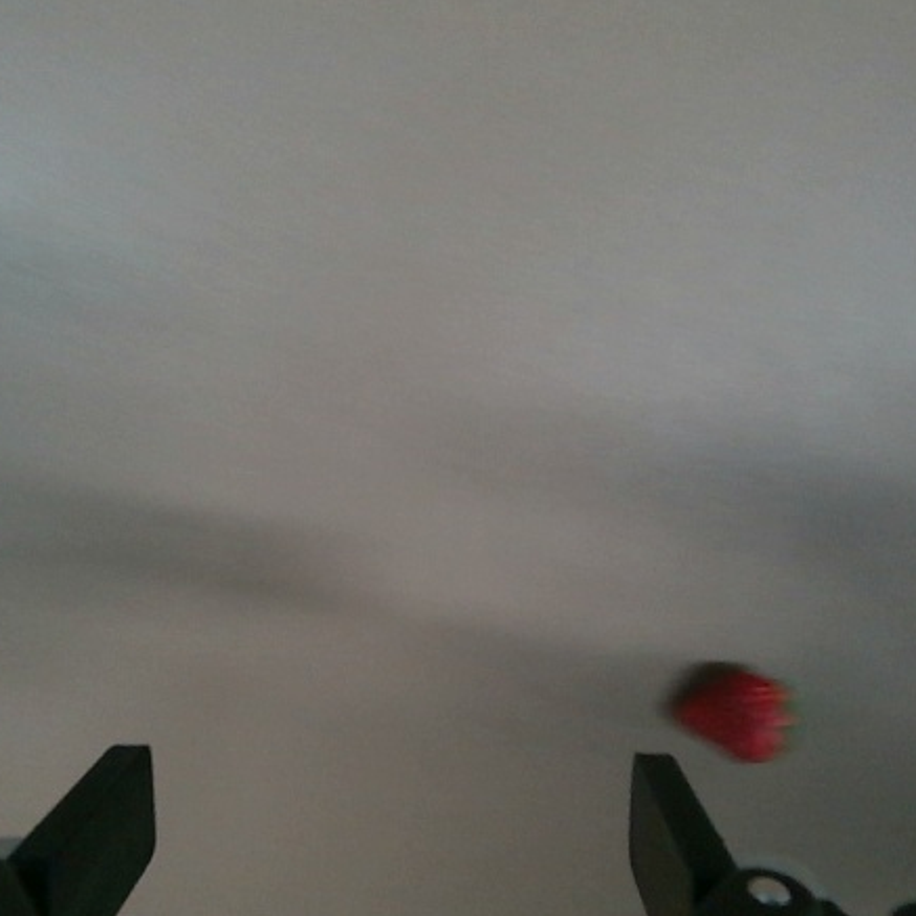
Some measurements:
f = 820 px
Need the left-right offset of the small red strawberry at <738, 707> wrt the fingertips. For the small red strawberry at <738, 707>: 4.5 inches right.
